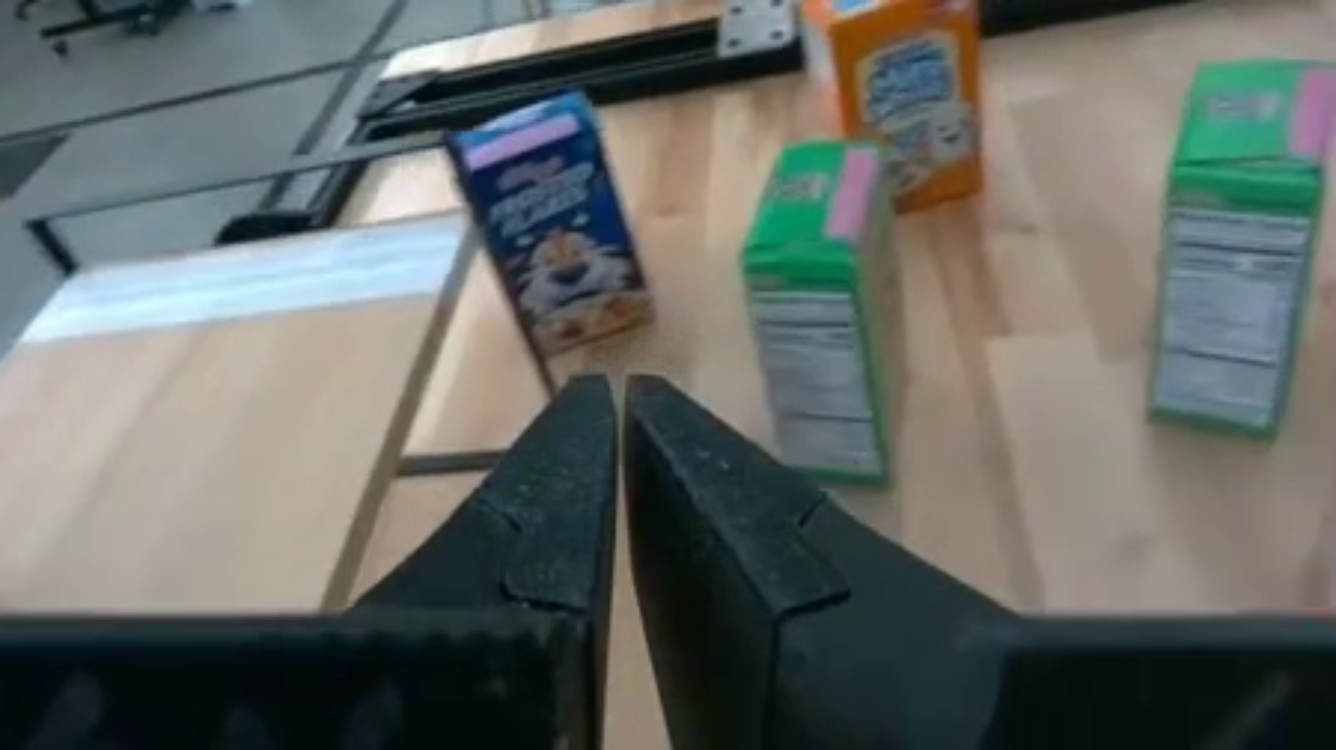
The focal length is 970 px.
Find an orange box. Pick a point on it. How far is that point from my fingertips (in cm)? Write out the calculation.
Where the fingertips would meet: pixel (618, 415), depth ~ 11.0 cm
Orange box: pixel (888, 25), depth ~ 45.5 cm
Forward = object depth - fingertip depth = 45.5 - 11.0 = 34.5 cm
Right of the fingertips ~ 16.0 cm
Down from the fingertips ~ -12.4 cm
Distance = sqrt(forward**2 + right**2 + down**2) = sqrt(34.5**2 + 16.0**2 + (-12.4)**2) = 40.0 cm
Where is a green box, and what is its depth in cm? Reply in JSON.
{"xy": [822, 251], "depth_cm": 32.9}
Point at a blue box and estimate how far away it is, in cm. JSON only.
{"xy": [531, 159], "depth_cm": 45.1}
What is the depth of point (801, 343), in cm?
35.3
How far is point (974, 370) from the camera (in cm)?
42.3
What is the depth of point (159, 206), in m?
2.759
